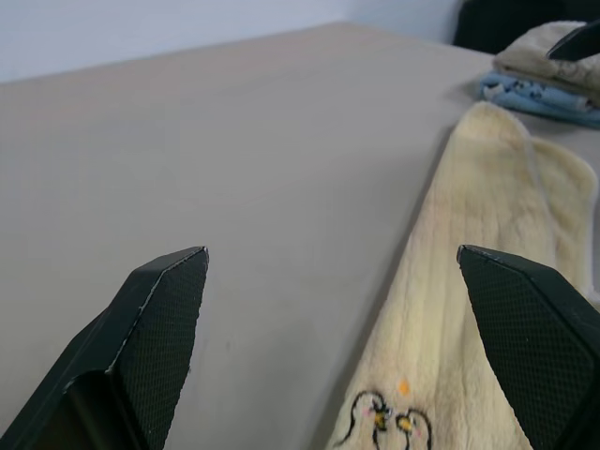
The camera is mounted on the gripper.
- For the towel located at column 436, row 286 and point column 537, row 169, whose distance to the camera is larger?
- Point column 537, row 169
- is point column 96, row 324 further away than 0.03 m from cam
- Yes
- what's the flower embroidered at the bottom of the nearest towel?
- It's not a flower; the decoration there looks like cartoon birds outlined in black.
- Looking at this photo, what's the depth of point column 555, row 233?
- 0.281 m
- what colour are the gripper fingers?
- Black
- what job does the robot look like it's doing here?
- Probably picking up or folding towels
